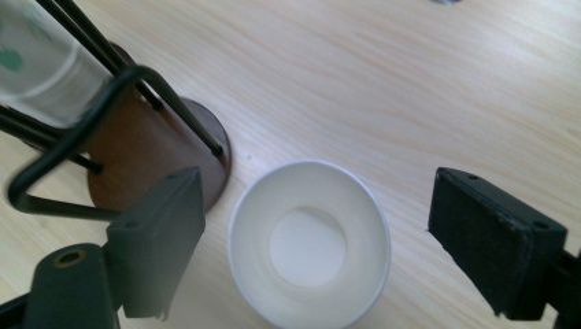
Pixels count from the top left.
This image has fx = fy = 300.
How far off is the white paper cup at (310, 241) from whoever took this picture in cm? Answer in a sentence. The white paper cup at (310, 241) has a depth from the camera of 20.5cm.
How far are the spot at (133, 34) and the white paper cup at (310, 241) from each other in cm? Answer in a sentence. Between the spot at (133, 34) and the white paper cup at (310, 241), the distance is 24.2cm.
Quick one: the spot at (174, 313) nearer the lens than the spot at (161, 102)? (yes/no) Yes
